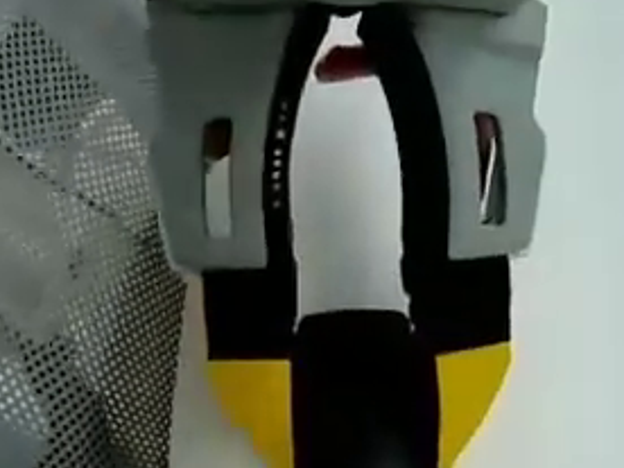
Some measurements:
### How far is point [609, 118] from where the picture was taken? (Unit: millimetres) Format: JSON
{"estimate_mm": 231}

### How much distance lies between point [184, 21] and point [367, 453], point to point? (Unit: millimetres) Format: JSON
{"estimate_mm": 115}

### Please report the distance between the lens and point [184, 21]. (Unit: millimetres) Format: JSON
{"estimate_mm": 87}

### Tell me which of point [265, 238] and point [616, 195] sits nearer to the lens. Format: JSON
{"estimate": "point [265, 238]"}

